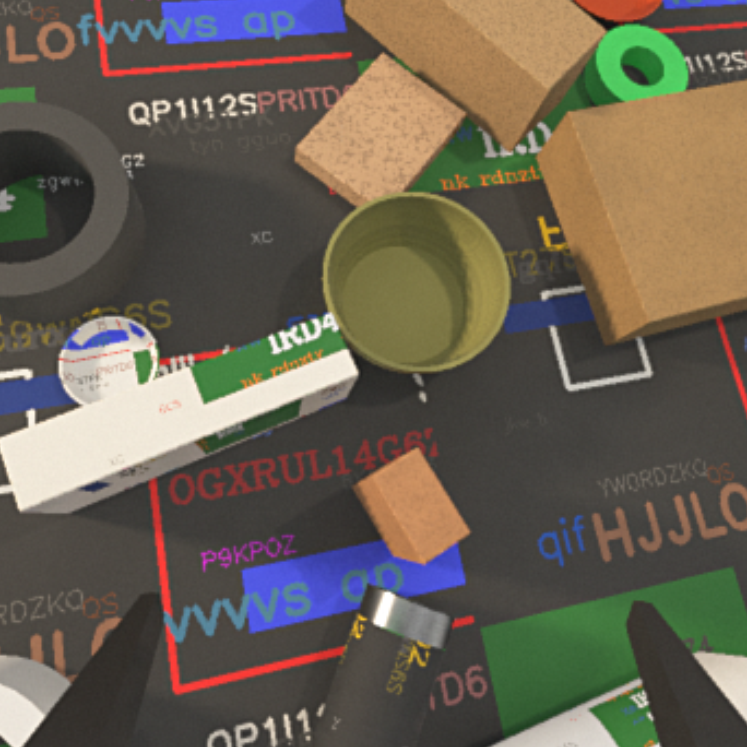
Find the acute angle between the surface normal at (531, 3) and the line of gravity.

Around 0°.

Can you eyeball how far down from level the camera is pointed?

Around 75°.

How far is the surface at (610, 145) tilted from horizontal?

Around 0°.

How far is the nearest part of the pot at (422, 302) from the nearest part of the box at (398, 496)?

Around 4 centimetres.

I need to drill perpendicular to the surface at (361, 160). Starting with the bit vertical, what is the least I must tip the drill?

Around 0°.

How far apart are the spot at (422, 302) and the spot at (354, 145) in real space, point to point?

Around 11 centimetres.

